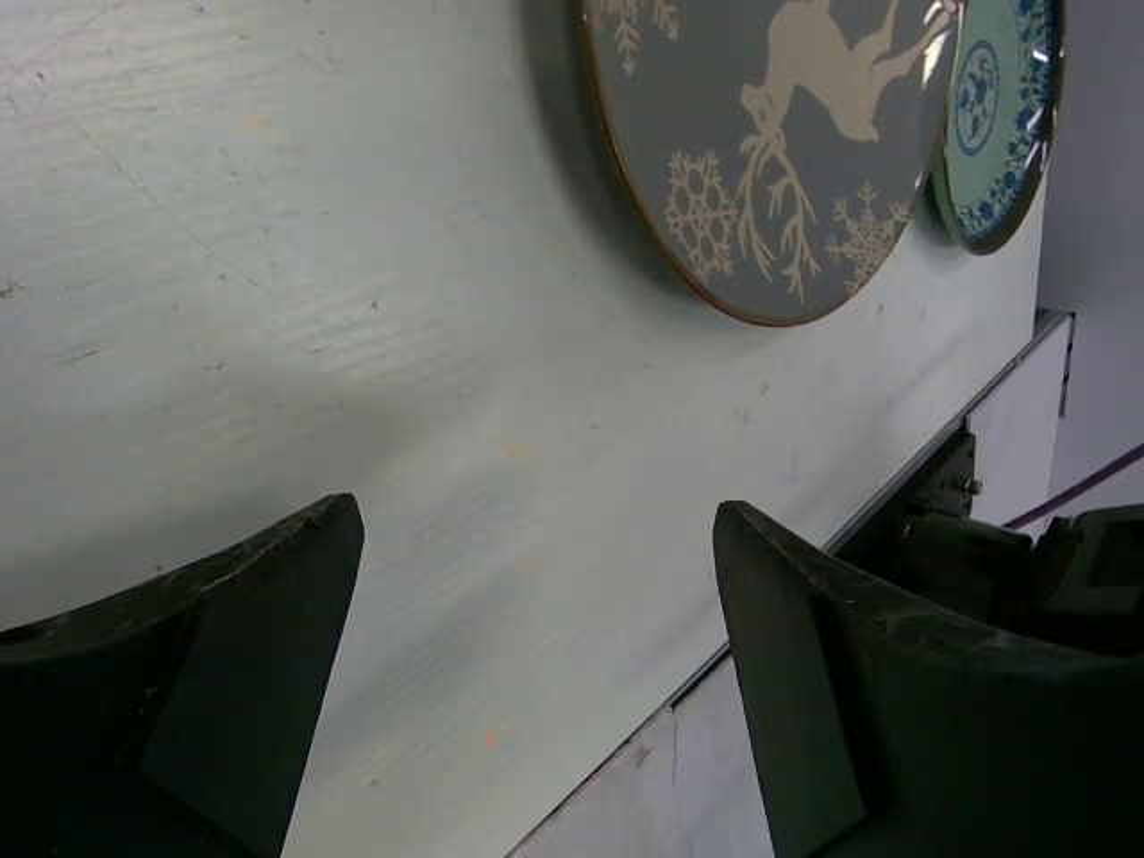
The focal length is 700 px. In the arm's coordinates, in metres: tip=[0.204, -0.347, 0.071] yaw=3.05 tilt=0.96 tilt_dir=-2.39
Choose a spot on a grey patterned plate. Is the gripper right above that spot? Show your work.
Grey patterned plate: pixel (773, 124)
Going straight down, the gripper lands at: (408, 468)
Error right in the picture ≈ 0.139 m
Error up in the picture ≈ 0.101 m
Picture right, in the arm's axes = (cos(yaw), sin(yaw)) = (cos(3.05), sin(3.05)) = (-0.996, 0.091)
Picture up, in the arm's axes = (-sin(yaw), cos(yaw)) = (-0.091, -0.996)
Move = error right × picture right + error up × picture up = 0.139 × (-0.996, 0.091) + 0.101 × (-0.091, -0.996) = (-0.148, -0.088) m
New position = tip + move = (0.204, -0.347) + (-0.148, -0.088) = (0.056, -0.435) m
Length of the move = √((-0.148)² + (-0.088)²) = 0.172 m
Lined up (within 0.02 m)? 0.172 ≥ 0.02, so no
